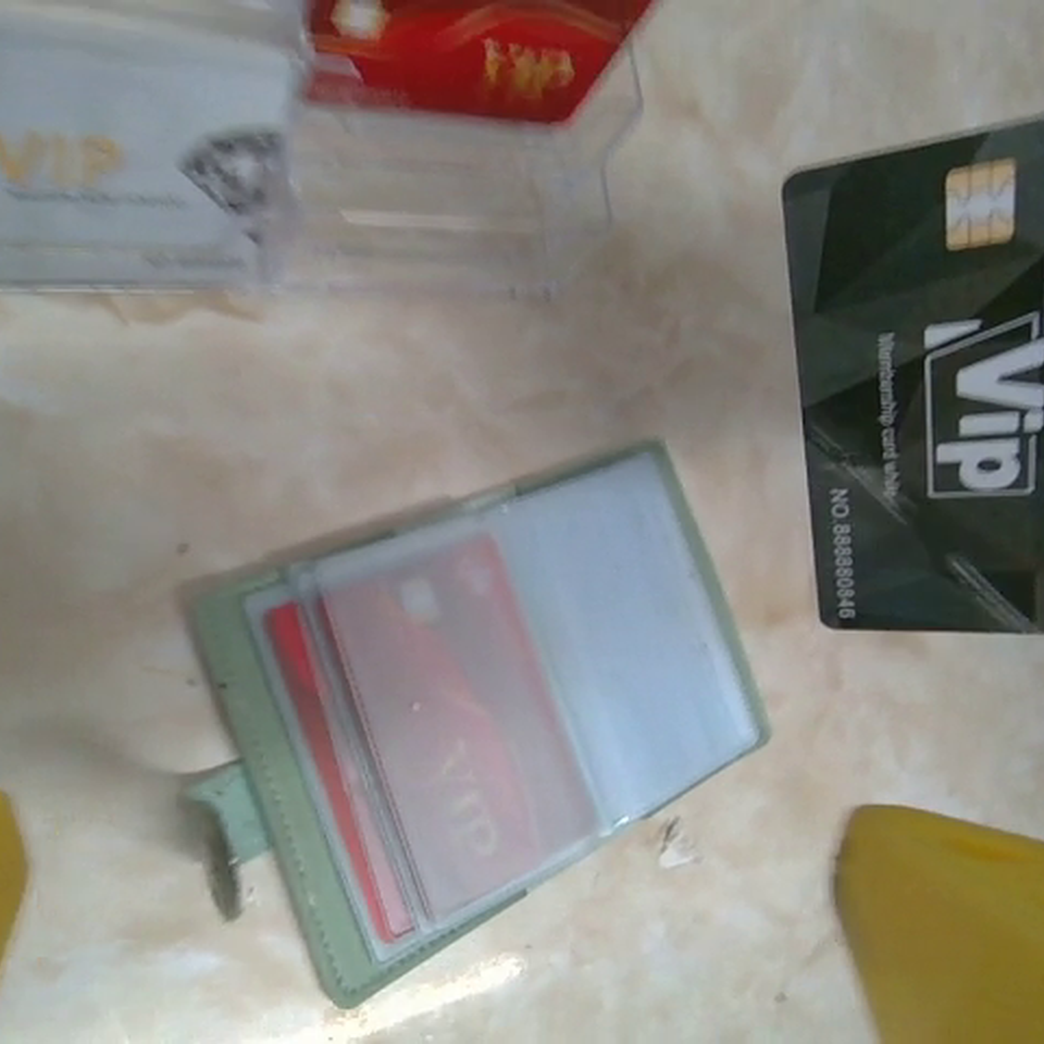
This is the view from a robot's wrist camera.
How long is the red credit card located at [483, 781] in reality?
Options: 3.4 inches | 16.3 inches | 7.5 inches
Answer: 3.4 inches
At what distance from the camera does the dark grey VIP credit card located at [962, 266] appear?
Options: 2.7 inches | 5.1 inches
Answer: 5.1 inches
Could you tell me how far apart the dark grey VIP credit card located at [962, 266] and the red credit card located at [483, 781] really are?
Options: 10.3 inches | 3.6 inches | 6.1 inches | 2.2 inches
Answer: 6.1 inches
